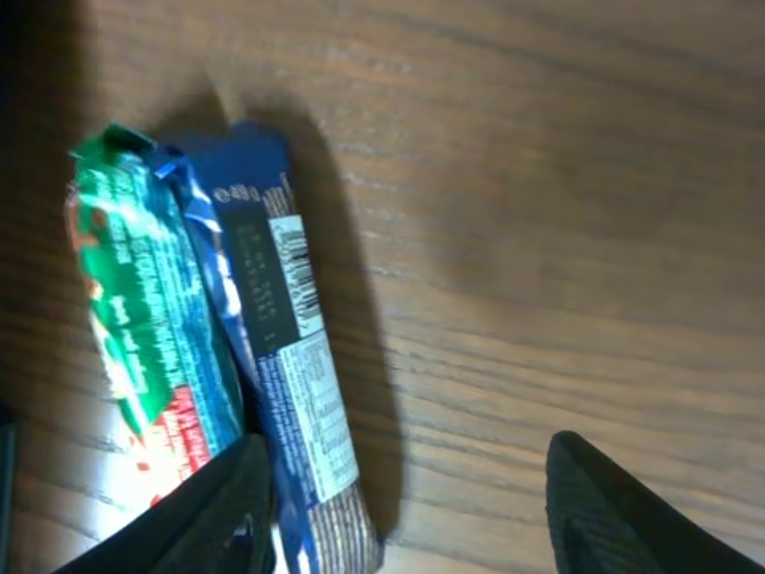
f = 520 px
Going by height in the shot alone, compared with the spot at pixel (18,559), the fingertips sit higher.
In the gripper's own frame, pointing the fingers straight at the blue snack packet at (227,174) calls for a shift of 4cm to the left and 4cm up.
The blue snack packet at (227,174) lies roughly 8cm from the fingertips.
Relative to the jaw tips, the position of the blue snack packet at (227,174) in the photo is higher.
